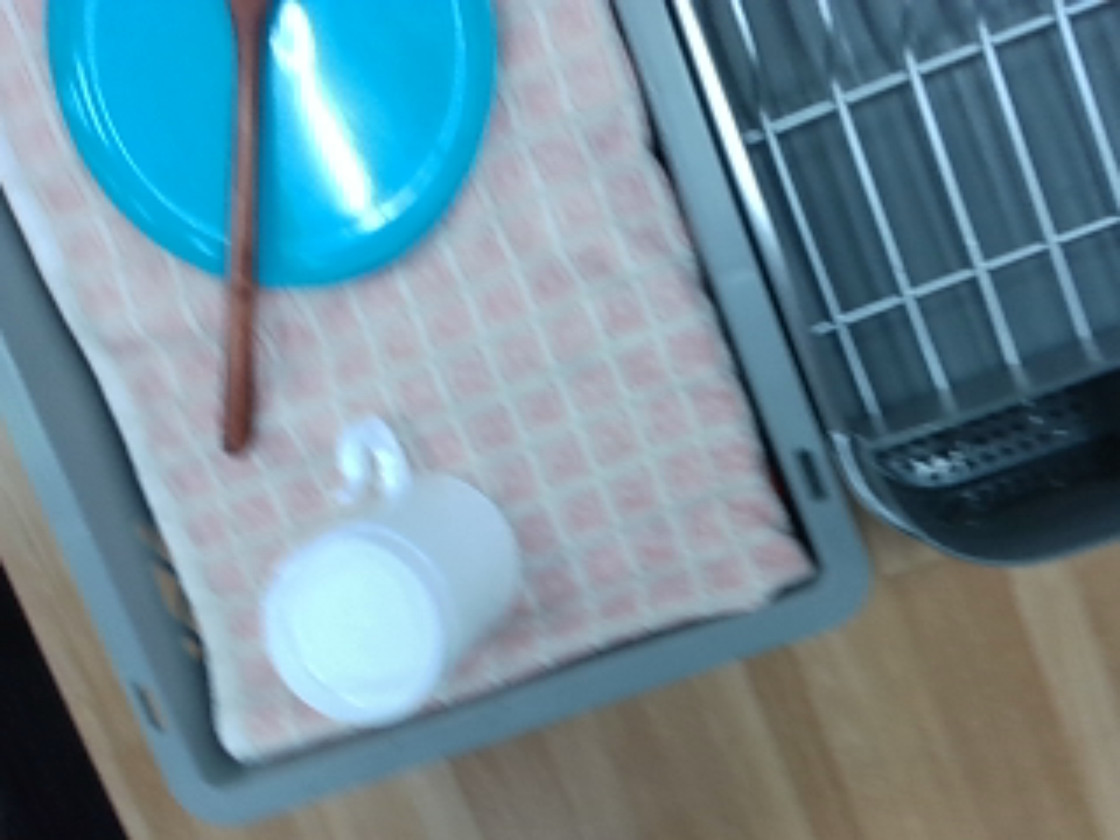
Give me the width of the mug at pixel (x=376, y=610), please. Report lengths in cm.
6.7 centimeters
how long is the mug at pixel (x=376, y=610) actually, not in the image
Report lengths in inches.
4.0 inches
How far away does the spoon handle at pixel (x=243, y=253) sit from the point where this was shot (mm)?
416 millimeters
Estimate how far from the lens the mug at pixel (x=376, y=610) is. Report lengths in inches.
14.2 inches
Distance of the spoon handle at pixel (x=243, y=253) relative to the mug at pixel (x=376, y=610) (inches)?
6.0 inches
